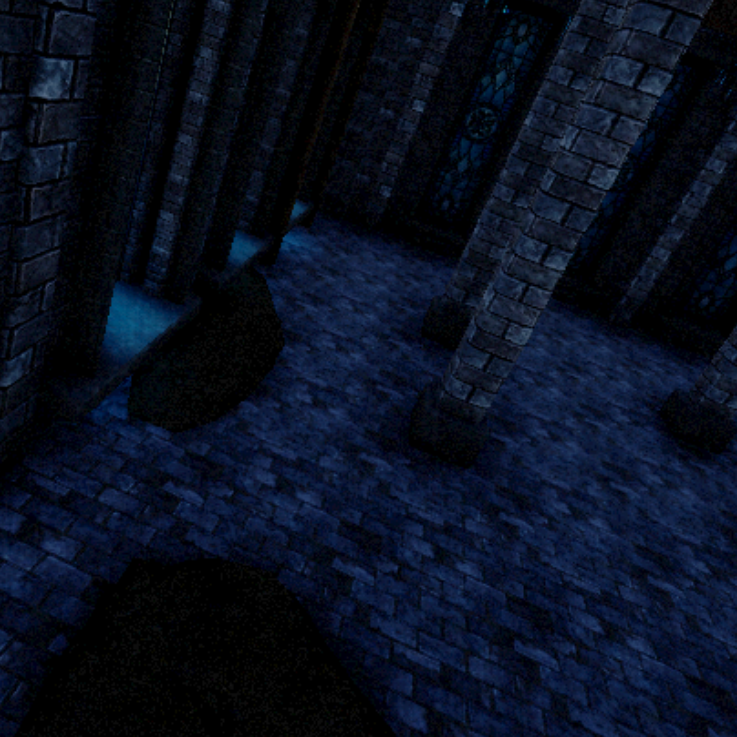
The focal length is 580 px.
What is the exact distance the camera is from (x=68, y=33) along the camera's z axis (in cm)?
278

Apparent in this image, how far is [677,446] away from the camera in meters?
9.43

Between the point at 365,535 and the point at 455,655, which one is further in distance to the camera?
the point at 365,535

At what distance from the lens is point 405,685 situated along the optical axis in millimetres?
4255

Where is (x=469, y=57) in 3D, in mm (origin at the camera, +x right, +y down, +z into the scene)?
(2069, -6554, 11994)

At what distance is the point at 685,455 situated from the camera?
9.25m

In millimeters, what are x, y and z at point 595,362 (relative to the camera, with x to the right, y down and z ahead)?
(4023, -198, 11341)

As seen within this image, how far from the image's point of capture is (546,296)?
5.84 meters

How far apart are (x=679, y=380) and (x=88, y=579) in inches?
449

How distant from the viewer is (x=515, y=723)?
14.4ft

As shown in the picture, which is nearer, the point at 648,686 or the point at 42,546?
the point at 42,546

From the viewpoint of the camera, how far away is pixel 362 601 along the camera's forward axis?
4.67m

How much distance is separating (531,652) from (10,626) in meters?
3.74

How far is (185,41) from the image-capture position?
4.80m

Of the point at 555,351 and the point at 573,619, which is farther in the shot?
the point at 555,351

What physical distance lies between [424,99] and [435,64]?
2.31 ft

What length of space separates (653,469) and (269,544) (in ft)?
19.1

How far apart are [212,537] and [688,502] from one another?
20.3 ft

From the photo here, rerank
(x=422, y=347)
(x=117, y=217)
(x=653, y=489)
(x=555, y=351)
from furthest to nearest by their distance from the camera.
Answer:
(x=555, y=351) → (x=422, y=347) → (x=653, y=489) → (x=117, y=217)

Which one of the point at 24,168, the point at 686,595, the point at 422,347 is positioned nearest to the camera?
the point at 24,168

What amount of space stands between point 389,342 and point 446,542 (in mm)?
3754

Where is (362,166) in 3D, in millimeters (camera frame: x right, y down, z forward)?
(-199, -4651, 13036)

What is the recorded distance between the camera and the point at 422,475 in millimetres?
6321
